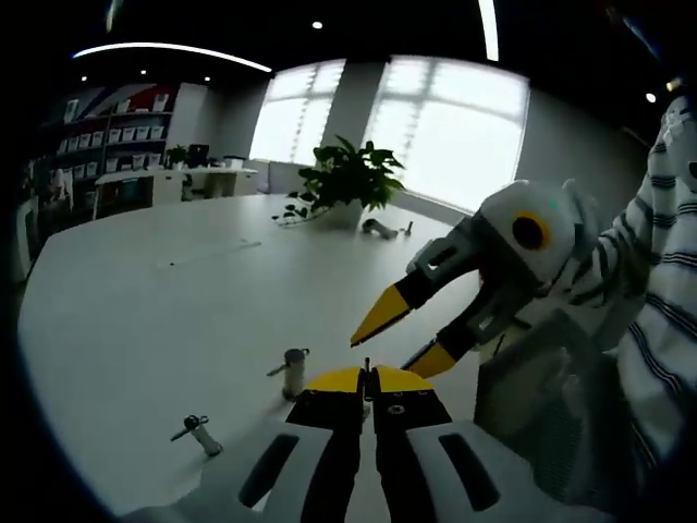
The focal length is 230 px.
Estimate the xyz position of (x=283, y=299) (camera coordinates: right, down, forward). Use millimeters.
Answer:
(-139, 57, 380)

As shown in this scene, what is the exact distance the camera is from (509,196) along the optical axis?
12.0 cm

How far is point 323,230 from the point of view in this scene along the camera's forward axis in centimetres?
81.4

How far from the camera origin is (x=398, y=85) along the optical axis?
214.2cm

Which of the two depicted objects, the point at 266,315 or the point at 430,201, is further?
the point at 430,201

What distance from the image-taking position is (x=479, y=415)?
25.7 cm

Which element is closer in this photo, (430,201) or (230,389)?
(230,389)

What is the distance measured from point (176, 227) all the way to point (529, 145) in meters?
2.77

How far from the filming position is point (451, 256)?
0.544 feet

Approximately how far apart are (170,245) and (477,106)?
2.77 meters

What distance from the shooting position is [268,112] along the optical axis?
3222 millimetres

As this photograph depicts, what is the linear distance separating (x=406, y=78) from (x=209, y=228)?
9.146 feet

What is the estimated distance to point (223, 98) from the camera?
354.3cm

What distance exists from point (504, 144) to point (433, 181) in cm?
91.9

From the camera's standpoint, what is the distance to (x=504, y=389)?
10.30 inches

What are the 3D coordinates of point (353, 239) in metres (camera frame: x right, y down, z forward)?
(-0.036, -0.093, 0.793)

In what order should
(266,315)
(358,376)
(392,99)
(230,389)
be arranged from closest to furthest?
(358,376), (230,389), (266,315), (392,99)

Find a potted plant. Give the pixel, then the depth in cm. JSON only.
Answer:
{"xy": [343, 185], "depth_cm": 84.1}
